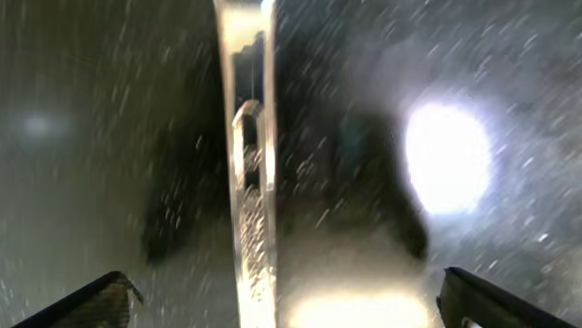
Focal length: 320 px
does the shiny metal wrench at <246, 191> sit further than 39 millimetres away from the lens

yes

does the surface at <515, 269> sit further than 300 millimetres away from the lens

no

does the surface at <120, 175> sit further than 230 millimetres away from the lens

no

